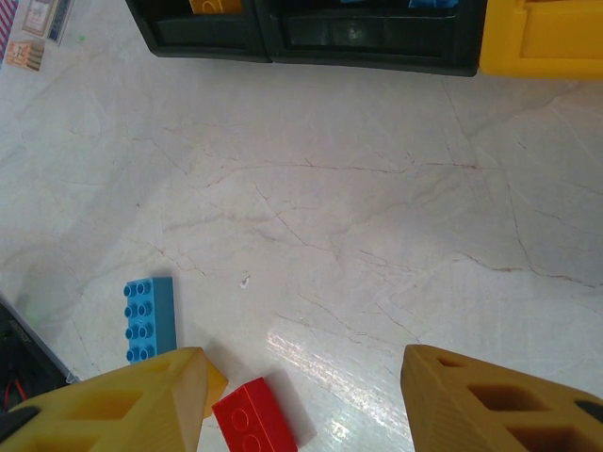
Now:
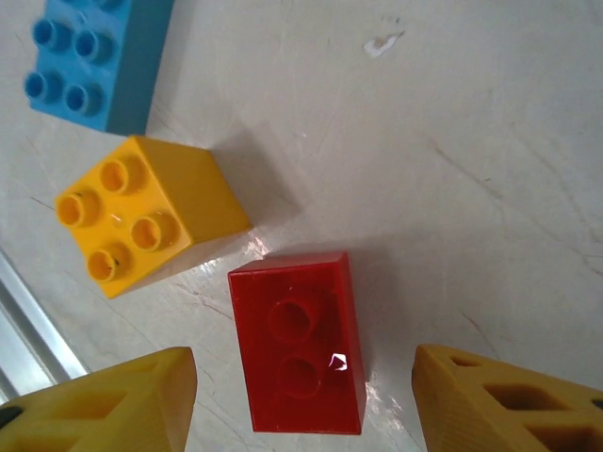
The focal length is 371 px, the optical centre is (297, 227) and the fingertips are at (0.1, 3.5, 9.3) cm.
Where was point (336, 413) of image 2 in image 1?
out of view
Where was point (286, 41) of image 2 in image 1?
[214, 295]
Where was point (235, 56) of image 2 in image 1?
[199, 309]
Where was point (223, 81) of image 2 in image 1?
[198, 320]
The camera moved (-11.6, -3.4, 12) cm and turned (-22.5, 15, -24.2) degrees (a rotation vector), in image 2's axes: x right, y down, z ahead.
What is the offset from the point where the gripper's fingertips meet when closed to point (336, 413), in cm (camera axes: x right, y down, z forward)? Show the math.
Same point in image 1: out of view, so can't triangulate
Estimated depth ≈ 10.1 cm
Right of the camera = (x − centre x) × depth ÷ focal length = (336 − 297) × 10.1 ÷ 371 = 1.1 cm
Down from the camera = (y − centre y) × depth ÷ focal length = (413 − 227) × 10.1 ÷ 371 = 5.1 cm
From the fingertips = (right, down, depth) − fingertips = (1.1, 5.1, 10.1) − (0.1, 3.5, 9.3) = (1.0, 1.6, 0.8) cm
Between the fingers? no
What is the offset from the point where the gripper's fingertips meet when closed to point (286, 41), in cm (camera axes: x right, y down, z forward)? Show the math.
Same point in image 1: (214, 295)
Lens distortion: small
With the camera's turn undone = (214, 295) rotated by (22.5, -15, 24.2) degrees = (110, 82)
Disparity in x = 110 − 286 = -176 px
Pixels from centre = 110 − 297 = -187 px
Depth = (focal length × move right − pixels from centre × move ahead) ÷ disparity = (371 × (-11.6) − (-187) × 12) ÷ (-176) = (-4303.6 − (-2244)) ÷ (-176) = -2059.6 ÷ (-176) = 11.7 cm
Right of the camera = (x − centre x) × depth ÷ focal length = (286 − 297) × 11.7 ÷ 371 = -0.3 cm
Down from the camera = (y − centre y) × depth ÷ focal length = (41 − 227) × 11.7 ÷ 371 = -5.9 cm
From the fingertips = (right, down, depth) − fingertips = (-0.3, -5.9, 11.7) − (0.1, 3.5, 9.3) = (-0.4, -9.4, 2.4) cm
Between the fingers? no
